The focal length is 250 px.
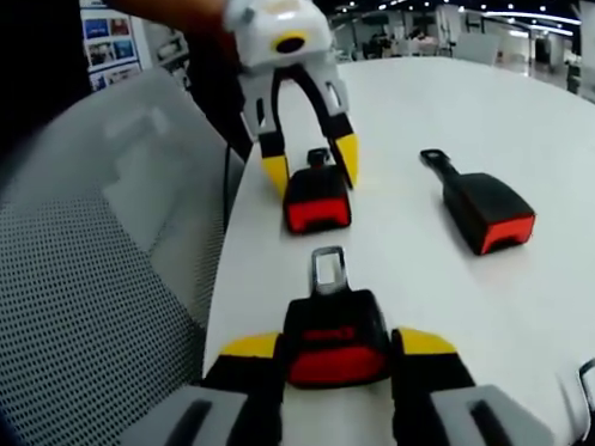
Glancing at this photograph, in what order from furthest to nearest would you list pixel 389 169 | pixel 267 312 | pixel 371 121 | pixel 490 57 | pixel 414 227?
pixel 490 57
pixel 371 121
pixel 389 169
pixel 414 227
pixel 267 312

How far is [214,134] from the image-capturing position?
12.65 inches

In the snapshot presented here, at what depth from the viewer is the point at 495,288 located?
0.12 metres

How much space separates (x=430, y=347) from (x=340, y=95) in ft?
0.68

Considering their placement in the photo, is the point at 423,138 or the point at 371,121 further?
the point at 371,121

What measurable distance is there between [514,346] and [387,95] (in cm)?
55.6

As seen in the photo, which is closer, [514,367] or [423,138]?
[514,367]

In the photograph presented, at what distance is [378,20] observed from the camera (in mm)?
4380

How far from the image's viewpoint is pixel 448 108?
1.223ft

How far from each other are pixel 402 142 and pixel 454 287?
22.1 centimetres

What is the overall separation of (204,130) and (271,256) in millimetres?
213

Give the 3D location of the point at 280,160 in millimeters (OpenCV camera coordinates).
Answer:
(-15, -54, 215)

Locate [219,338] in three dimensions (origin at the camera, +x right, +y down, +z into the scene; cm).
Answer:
(-5.1, 7.3, 14.4)

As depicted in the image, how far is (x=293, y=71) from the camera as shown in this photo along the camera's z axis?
0.20 m

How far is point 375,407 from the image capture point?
9.2 centimetres

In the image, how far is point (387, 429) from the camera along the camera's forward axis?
0.08m

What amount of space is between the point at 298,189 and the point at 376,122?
24.6 centimetres

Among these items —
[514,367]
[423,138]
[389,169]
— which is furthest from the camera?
[423,138]

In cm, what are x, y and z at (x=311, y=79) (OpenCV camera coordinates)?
(1.0, -12.8, 19.8)

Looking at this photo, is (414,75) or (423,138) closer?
(423,138)

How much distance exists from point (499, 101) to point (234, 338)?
2.117 ft

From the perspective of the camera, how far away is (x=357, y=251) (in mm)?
173

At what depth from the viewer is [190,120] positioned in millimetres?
286
